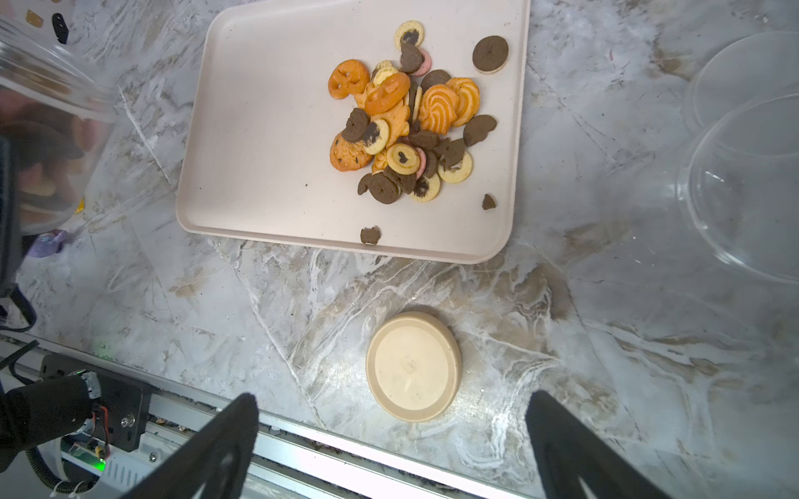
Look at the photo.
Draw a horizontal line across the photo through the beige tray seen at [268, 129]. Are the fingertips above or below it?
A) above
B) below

B

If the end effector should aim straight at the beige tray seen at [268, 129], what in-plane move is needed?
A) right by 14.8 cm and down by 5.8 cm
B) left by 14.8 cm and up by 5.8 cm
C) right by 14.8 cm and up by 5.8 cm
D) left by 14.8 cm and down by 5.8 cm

B

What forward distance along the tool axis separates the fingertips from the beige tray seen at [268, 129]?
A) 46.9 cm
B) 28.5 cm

B

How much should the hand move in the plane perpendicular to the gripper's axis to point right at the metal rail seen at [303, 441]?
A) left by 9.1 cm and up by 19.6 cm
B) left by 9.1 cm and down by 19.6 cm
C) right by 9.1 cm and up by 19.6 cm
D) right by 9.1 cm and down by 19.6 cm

B

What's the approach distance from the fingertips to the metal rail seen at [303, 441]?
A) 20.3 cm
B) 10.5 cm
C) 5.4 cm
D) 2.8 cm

B

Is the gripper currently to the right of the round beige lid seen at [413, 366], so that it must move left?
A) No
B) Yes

A

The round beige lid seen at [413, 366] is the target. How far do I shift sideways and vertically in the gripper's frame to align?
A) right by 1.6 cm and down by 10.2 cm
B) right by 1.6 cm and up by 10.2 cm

A

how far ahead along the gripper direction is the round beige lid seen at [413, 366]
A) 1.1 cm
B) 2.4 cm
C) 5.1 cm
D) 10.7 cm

D

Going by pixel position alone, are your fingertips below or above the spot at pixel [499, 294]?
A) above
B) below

B

